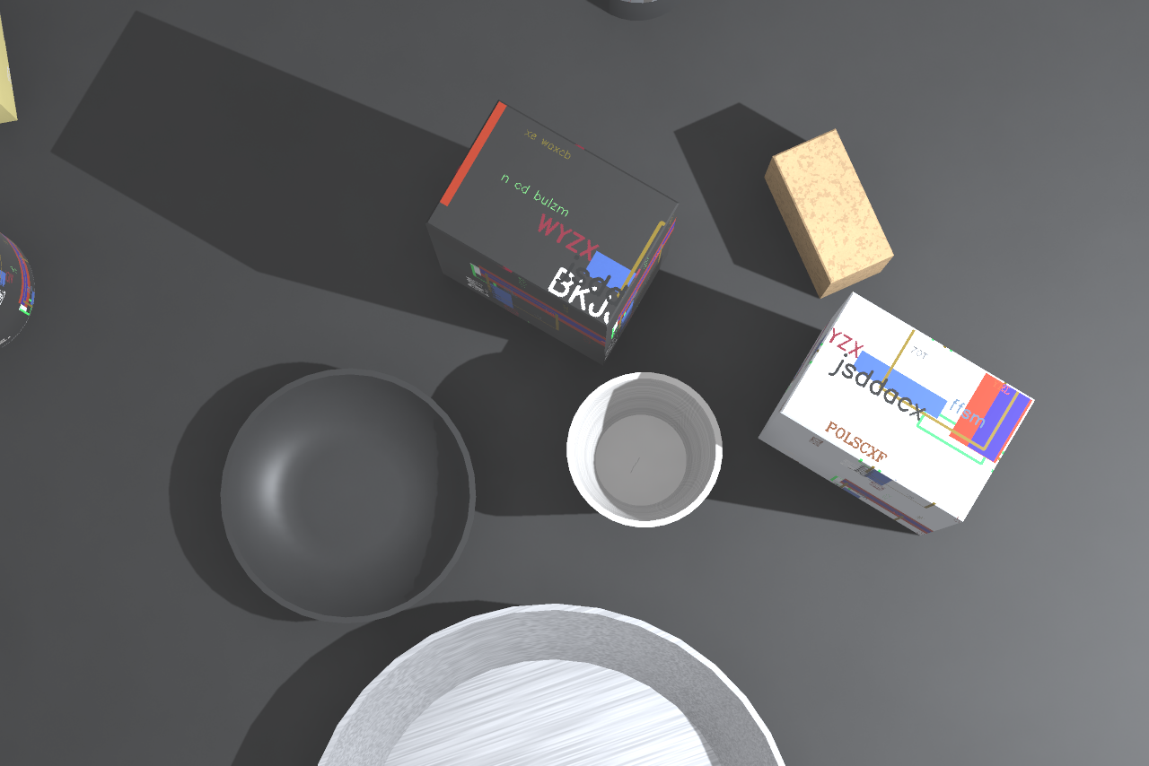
the cup at pixel x=644, y=449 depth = 1.40 metres
the box at pixel x=828, y=213 camera depth = 1.35 metres
the surface at x=565, y=433 depth (from camera) = 1.40 metres
direct distance the surface at x=995, y=510–the bowl at pixel x=347, y=495 = 0.32 metres
the surface at x=853, y=491 depth from viewpoint = 1.39 metres
the bowl at pixel x=347, y=495 camera range = 1.40 metres
est. distance the cup at pixel x=644, y=449 to the box at pixel x=828, y=213 = 0.15 metres
